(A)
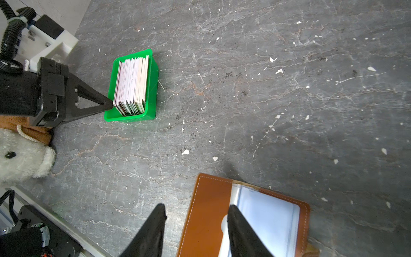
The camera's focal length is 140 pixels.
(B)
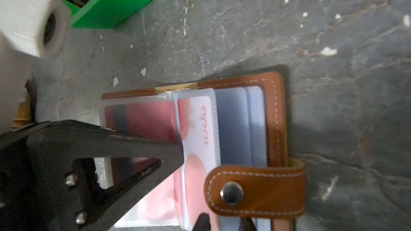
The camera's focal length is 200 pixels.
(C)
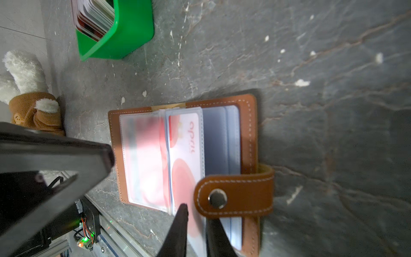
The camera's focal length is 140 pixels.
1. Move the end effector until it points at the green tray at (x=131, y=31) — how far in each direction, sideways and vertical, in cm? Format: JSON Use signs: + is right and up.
{"right_cm": -5.4, "up_cm": 10.2}
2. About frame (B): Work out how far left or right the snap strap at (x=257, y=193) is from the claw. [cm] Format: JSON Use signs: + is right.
{"right_cm": 1.5}
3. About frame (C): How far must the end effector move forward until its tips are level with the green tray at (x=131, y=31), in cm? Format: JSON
{"answer_cm": 8.4}
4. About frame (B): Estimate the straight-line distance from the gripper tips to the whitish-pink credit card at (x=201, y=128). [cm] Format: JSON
{"answer_cm": 5.0}
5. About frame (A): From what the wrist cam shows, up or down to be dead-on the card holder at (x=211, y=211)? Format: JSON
{"answer": "down"}
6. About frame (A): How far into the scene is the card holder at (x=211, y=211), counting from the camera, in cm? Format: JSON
{"answer_cm": 19.0}
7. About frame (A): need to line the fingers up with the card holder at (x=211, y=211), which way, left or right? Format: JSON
{"answer": "right"}
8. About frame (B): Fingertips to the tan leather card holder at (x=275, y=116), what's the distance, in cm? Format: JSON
{"answer_cm": 5.5}
